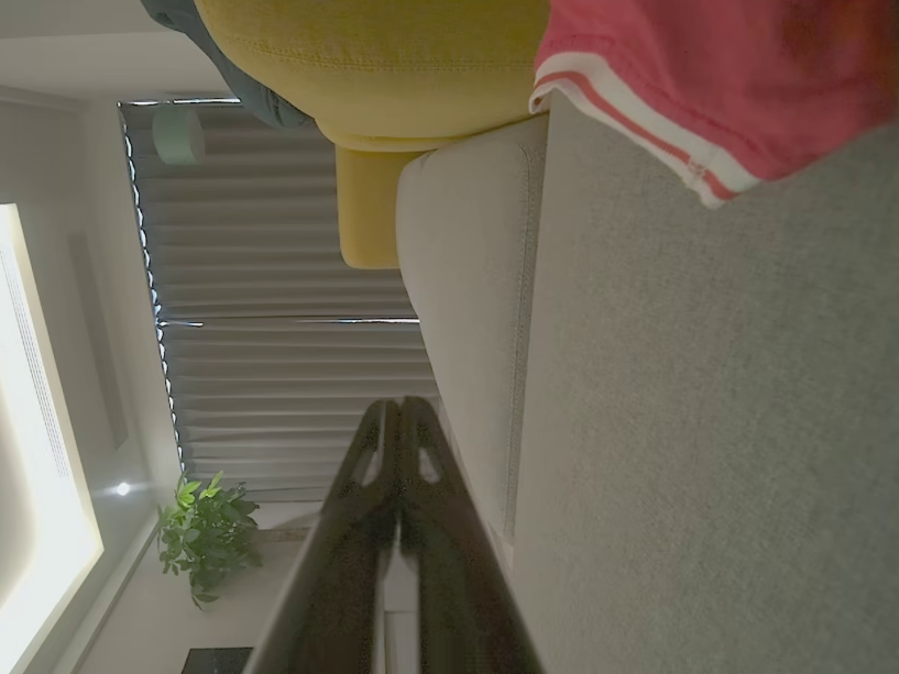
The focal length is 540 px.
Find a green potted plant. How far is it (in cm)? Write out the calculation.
Position in the image: (205, 532)
Edges: (163, 567), (247, 499)
Apparent size = √((247 − 163)² + (567 − 499)²) = 108 px
True size ≈ 73.3 cm
Depth = focal length × true size ÷ apparent size = 540 × 73.3 ÷ 108 = 366.5 cm
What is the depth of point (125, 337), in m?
3.871
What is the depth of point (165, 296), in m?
3.817
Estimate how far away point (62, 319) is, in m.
3.276
